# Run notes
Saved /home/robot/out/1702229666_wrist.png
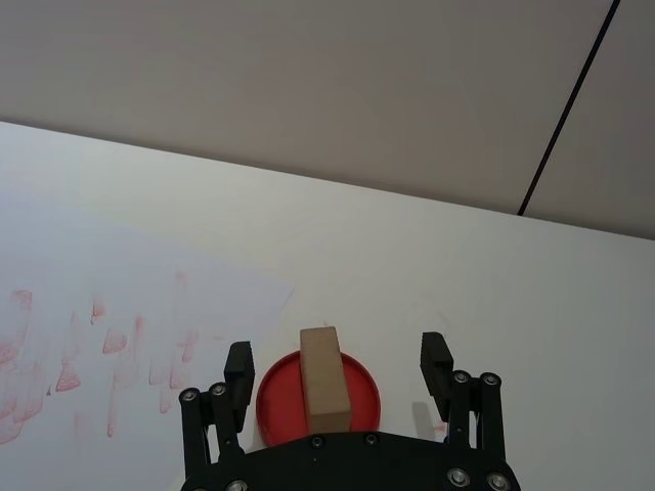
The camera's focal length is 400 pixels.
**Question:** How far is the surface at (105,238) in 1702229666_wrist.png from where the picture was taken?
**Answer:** 32.5 cm

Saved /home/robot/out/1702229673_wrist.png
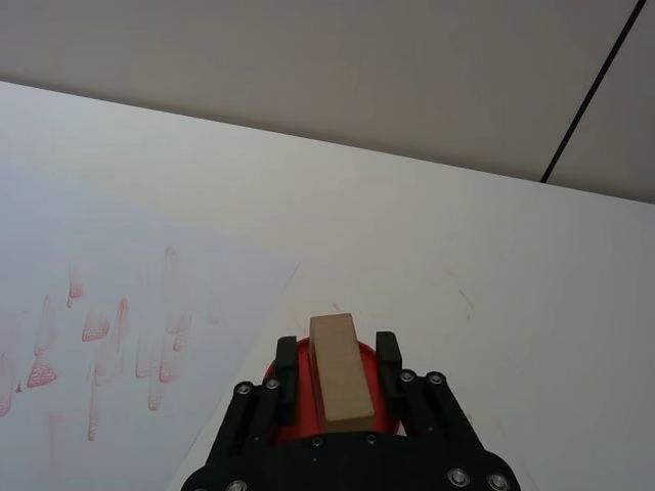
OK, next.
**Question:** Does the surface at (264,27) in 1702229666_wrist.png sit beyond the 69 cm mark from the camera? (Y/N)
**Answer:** N

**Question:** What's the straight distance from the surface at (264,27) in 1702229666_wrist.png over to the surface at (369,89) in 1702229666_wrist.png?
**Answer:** 10.7 cm

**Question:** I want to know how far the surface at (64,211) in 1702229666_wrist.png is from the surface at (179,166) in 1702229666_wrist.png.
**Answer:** 11.0 cm

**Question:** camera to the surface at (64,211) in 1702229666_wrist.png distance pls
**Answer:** 34.2 cm

